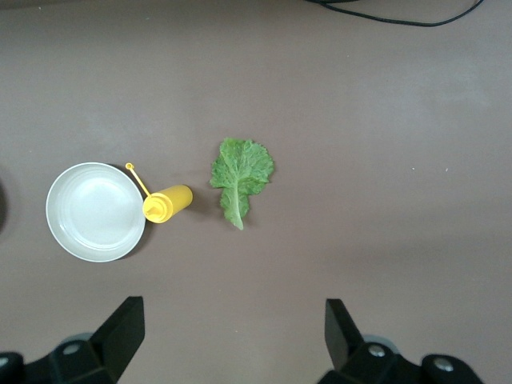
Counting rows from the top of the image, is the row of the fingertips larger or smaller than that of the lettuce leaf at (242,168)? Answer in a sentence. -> The row number is larger for the fingertips.
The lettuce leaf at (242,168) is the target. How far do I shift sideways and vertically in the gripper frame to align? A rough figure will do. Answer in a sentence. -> Shift 1 cm left and 6 cm up.
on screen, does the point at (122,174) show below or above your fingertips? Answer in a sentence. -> In the shot, the point at (122,174) is above the fingertips.
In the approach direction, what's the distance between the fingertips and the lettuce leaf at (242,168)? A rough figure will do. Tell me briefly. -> 43 cm more.
